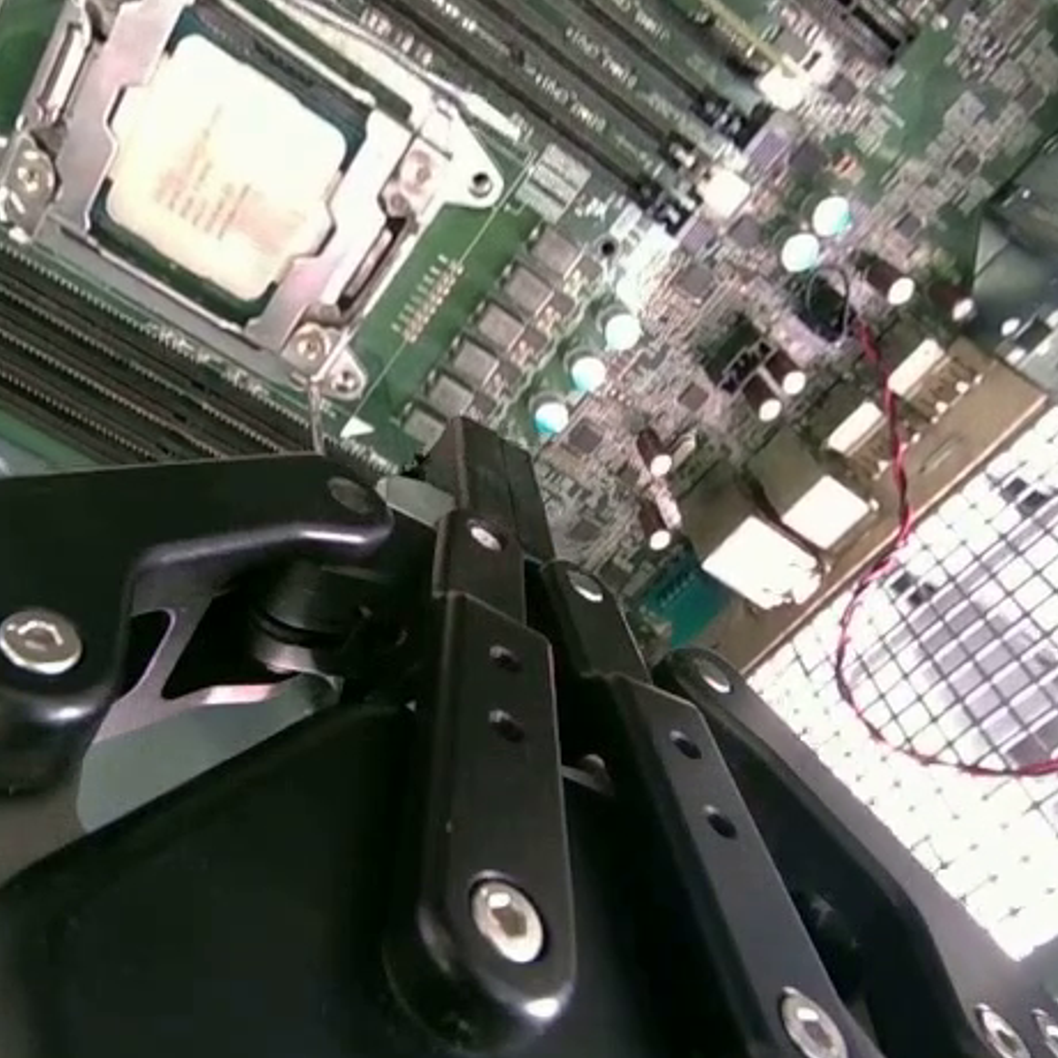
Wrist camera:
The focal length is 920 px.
the small flat cpu @ <226, 159> aperture needed (inches):
1.9
the socket @ <93, 203> z distance from camera (inches):
7.7
the small flat cpu @ <226, 159> distance from viewpoint (inches):
7.5
